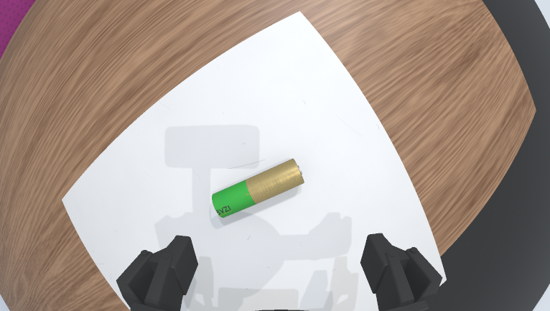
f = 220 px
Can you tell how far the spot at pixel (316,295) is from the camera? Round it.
18 cm
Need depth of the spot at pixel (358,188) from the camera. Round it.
18 cm
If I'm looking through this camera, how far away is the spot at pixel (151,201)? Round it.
18 cm
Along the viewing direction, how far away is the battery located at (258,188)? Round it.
16 cm
